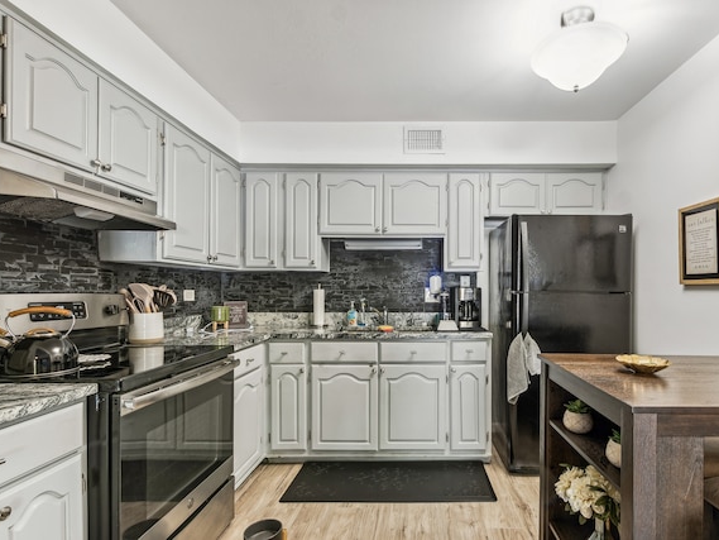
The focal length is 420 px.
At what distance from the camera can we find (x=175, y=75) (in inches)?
92.8

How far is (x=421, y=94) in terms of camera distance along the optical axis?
2705mm

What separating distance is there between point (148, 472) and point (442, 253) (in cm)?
258

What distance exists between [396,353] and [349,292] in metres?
0.77

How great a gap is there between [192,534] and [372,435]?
1.41 metres

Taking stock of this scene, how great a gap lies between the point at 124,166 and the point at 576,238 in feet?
8.83

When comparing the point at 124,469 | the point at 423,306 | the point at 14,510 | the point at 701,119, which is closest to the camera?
the point at 14,510

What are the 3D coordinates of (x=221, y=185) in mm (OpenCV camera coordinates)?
(-972, -598, 2943)

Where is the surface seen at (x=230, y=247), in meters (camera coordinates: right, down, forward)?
(-0.94, -0.17, 3.05)

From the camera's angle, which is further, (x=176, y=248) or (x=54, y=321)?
(x=176, y=248)

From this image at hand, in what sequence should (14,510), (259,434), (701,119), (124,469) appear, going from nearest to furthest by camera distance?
1. (14,510)
2. (124,469)
3. (701,119)
4. (259,434)

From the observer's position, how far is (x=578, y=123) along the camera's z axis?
3157mm

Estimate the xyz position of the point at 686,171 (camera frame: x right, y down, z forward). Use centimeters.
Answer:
(181, -55, 231)

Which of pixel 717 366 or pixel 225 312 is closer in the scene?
pixel 717 366

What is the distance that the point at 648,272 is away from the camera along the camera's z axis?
8.75 feet

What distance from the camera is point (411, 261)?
3.53 m

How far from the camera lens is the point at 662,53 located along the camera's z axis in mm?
2206

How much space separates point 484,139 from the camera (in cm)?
318

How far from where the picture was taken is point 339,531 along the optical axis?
2205 mm

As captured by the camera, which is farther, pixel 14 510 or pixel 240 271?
pixel 240 271

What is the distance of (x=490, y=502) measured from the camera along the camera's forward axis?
8.11ft

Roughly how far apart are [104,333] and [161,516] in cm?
96

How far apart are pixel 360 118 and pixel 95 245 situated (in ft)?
6.45
